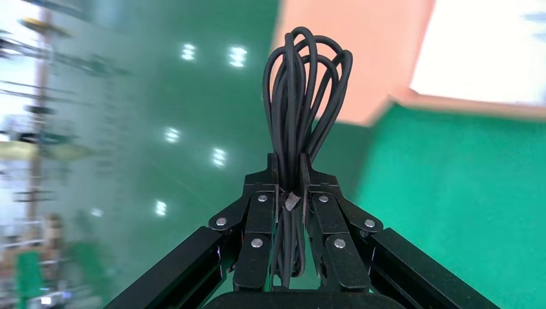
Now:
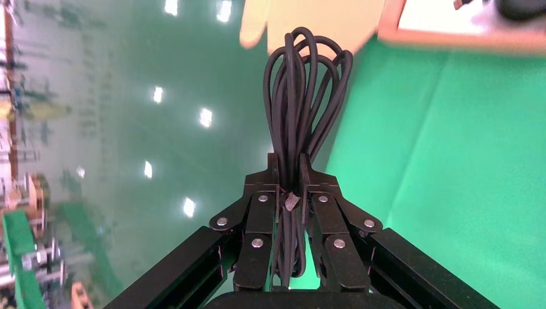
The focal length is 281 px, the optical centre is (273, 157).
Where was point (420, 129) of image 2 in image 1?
[442, 184]
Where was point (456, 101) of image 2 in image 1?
[477, 159]
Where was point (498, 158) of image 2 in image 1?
[525, 216]
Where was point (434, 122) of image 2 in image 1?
[457, 178]
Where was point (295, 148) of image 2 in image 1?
on the gripper
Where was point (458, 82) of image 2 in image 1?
[477, 141]
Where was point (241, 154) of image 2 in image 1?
hidden
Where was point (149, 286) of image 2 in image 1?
on the gripper
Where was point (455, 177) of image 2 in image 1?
[483, 233]
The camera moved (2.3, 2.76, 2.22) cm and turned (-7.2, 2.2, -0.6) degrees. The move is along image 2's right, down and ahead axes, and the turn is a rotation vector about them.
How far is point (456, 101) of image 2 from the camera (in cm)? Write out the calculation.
Same point in image 1: (477, 159)
Lens distortion: small
Without the rotation = (477, 159) rotated by (7.2, -2.2, 0.6) degrees = (462, 126)
Parallax in y = 126 - 101 = 25 px
Pixels from centre = 126 - 157 = -31 px
Depth = (focal length * move down - pixels from centre * move ahead) / parallax = (281 * 2.76 - (-31) * 2.22) / 25 = (775.56 - (-68.82)) / 25 = 844.38 / 25 = 33.8 cm
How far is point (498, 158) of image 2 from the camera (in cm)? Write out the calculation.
Same point in image 1: (525, 216)
Lens distortion: small
Without the rotation = (525, 216) rotated by (7.2, -2.2, 0.6) degrees = (501, 181)
Parallax in y = 181 - 158 = 23 px
Pixels from centre = 181 - 157 = 24 px
Depth = (focal length * move down - pixels from centre * move ahead) / parallax = (281 * 2.76 - 24 * 2.22) / 23 = (775.56 - 53.28) / 23 = 722.28 / 23 = 31.4 cm
